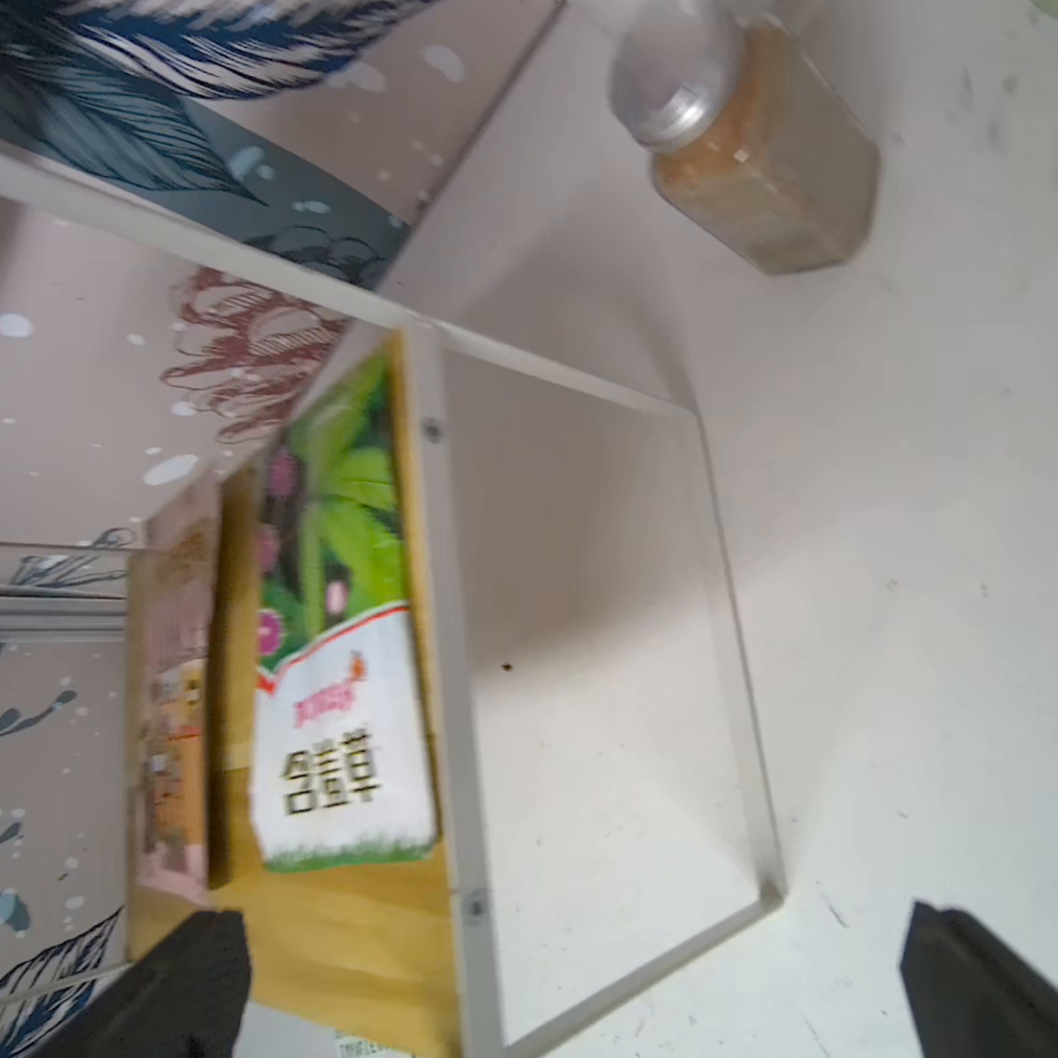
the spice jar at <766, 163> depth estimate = 23.3 cm
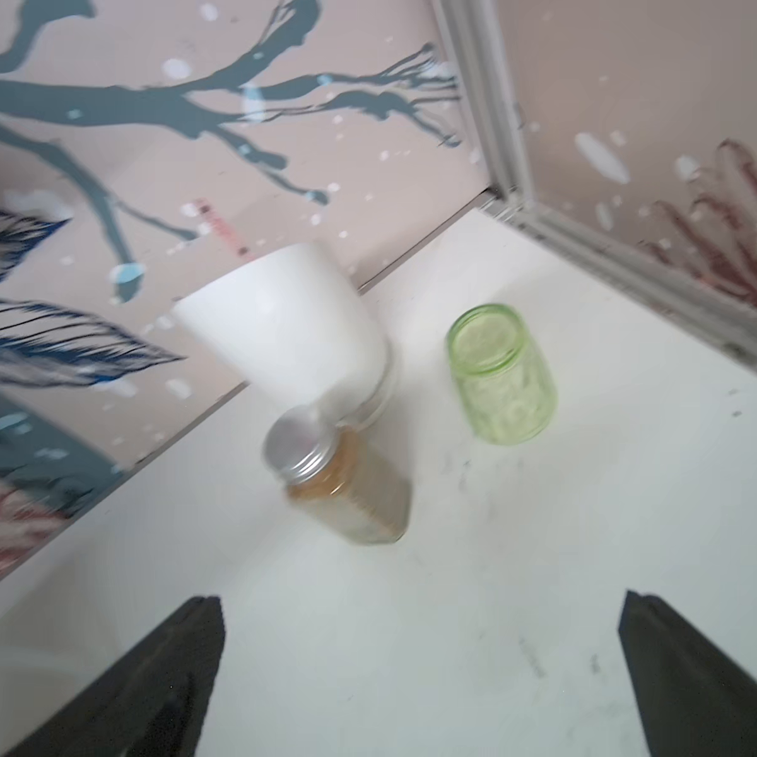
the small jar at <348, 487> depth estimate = 25.4 cm
